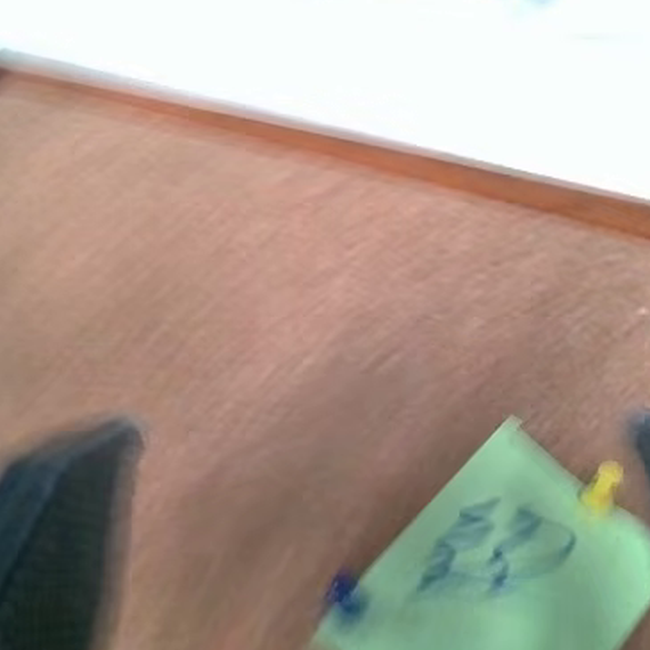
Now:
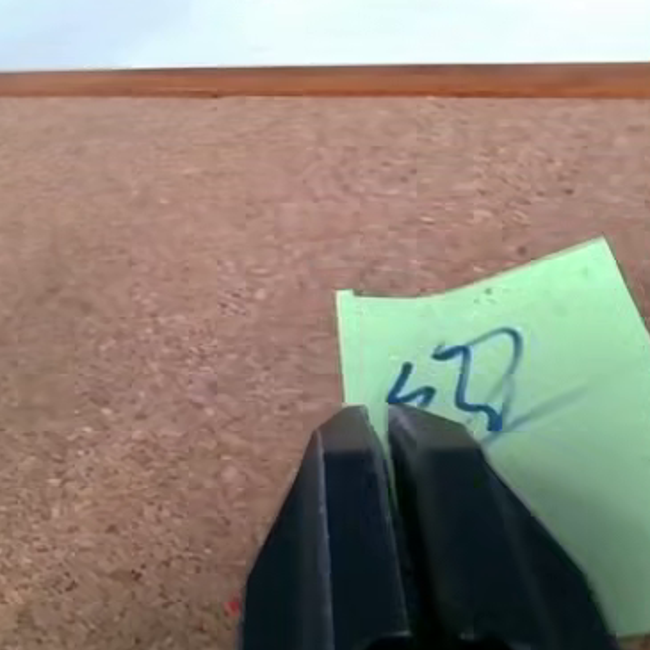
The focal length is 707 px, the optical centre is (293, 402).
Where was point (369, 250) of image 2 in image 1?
[391, 338]
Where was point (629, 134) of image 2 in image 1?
[603, 268]
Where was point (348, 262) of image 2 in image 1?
[375, 346]
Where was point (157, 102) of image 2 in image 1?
[240, 139]
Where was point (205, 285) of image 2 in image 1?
[269, 344]
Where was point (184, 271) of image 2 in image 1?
[254, 328]
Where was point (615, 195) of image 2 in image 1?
[577, 325]
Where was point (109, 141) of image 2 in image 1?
[199, 176]
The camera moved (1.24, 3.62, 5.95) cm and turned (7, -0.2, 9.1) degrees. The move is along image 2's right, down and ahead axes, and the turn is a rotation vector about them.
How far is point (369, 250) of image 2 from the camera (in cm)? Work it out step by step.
Match in image 1: (391, 338)
Lens distortion: small
Corrected for the turn = (391, 338) rotated by (-7, 0.2, -9.1) degrees = (389, 409)
Disparity in y = 409 - 250 = 159 px
Pixels from centre = 409 - 402 = 7 px
Depth = (focal length × move down - pixels from centre × move ahead) / disparity = (707 × 3.62 - 7 × 5.95) / 159 = (2559.34 - 41.65) / 159 = 2517.69 / 159 = 15.8 cm
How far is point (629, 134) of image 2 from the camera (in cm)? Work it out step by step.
Match in image 1: (603, 268)
Lens distortion: small
Corrected for the turn = (603, 268) rotated by (-7, 0.2, -9.1) degrees = (582, 309)
Disparity in y = 309 - 134 = 175 px
Pixels from centre = 309 - 402 = -93 px
Depth = (focal length × move down - pixels from centre × move ahead) / disparity = (707 × 3.62 - (-93) × 5.95) / 175 = (2559.34 - (-553.35)) / 175 = 3112.69 / 175 = 17.8 cm
